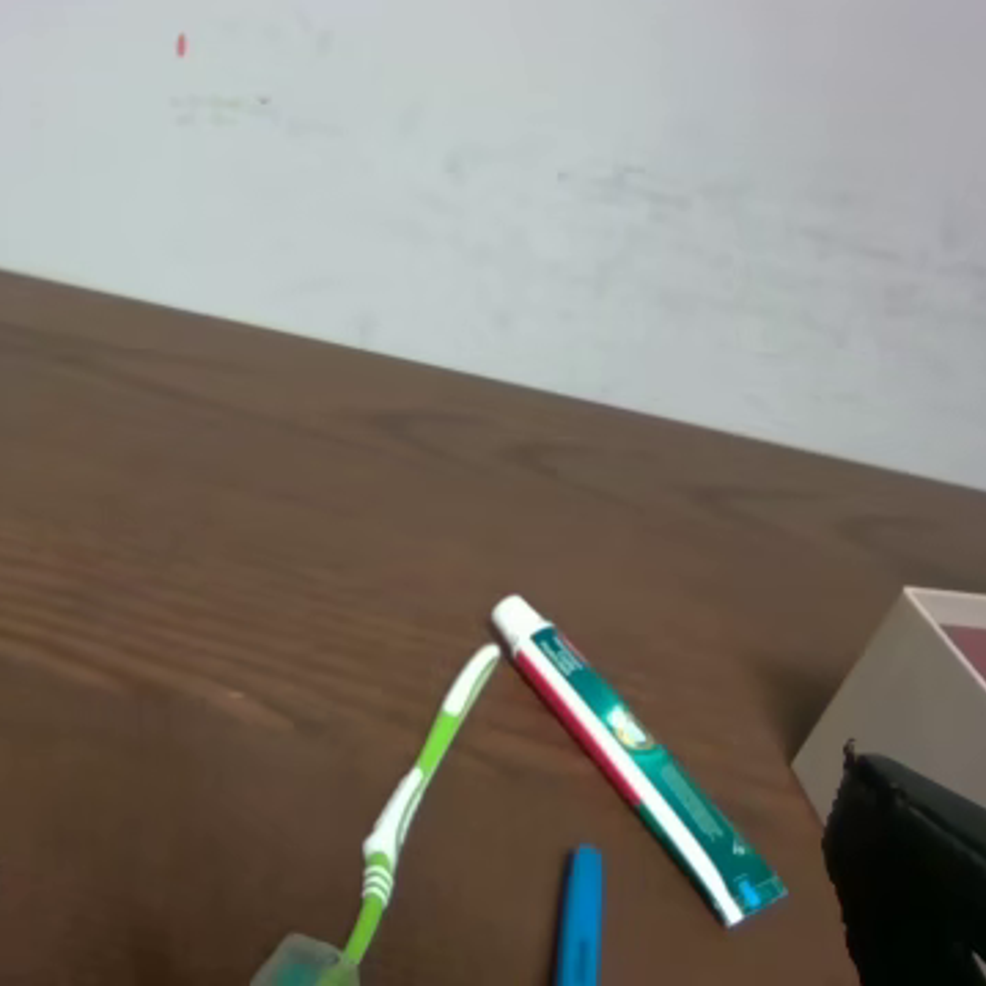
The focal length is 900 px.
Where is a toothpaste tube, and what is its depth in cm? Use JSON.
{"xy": [726, 866], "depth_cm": 29.2}
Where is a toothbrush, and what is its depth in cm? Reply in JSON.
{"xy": [385, 839], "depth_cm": 27.9}
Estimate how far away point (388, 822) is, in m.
0.285
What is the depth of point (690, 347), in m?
0.596
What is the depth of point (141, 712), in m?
0.314
